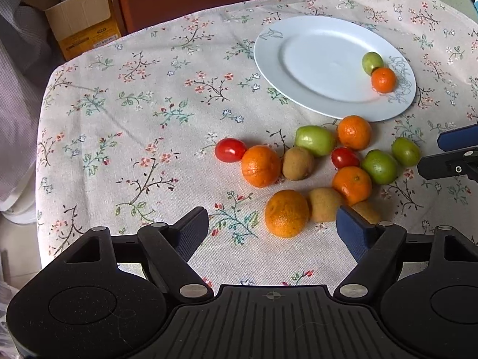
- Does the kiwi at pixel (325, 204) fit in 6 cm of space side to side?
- Yes.
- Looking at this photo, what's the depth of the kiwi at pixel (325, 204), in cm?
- About 19.0 cm from the camera.
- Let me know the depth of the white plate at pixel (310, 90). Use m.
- Somewhere near 0.283 m.
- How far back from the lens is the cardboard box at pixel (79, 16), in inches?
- That's 13.8 in.
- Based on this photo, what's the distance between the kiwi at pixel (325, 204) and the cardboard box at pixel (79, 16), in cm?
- Approximately 49.5 cm.
